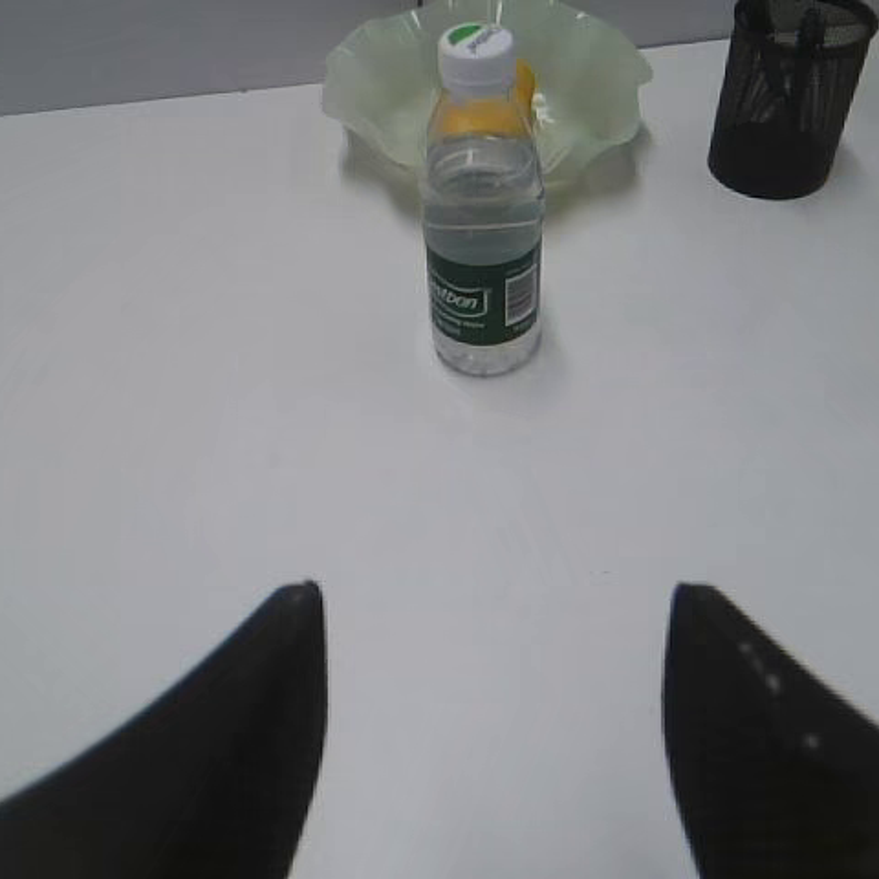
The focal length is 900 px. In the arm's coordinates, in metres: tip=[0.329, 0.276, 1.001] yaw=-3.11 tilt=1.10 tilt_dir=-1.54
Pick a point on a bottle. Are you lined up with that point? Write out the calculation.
Bottle: pixel (482, 275)
Spot straight below the gripper: below the picture
Error right in the picture: about 0.001 m
Error up in the picture: about 0.271 m
Picture right, in the arm's axes = (cos(yaw), sin(yaw)) = (cos(-3.11), sin(-3.11)) = (-1.000, -0.032)
Picture up, in the arm's axes = (-sin(yaw), cos(yaw)) = (0.032, -1.000)
Move = error right * picture right + error up * picture up = 0.001 * (-1.000, -0.032) + 0.271 * (0.032, -1.000) = (0.008, -0.271) m
Goal = tip + move = (0.329, 0.276) + (0.008, -0.271) = (0.337, 0.005) m
Length of the move = sqrt(0.008^2 + (-0.271)^2) = 0.271 m
Lined up (within 0.02 m)? 0.271 >= 0.02, so no
